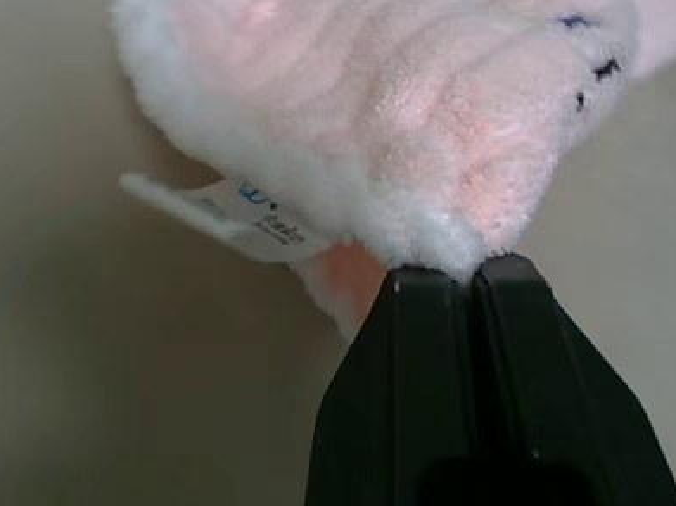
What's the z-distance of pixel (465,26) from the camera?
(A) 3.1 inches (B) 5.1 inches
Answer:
B
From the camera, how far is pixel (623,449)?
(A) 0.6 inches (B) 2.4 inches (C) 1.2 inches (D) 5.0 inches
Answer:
B
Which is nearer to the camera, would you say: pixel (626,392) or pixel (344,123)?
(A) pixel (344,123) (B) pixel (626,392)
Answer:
B
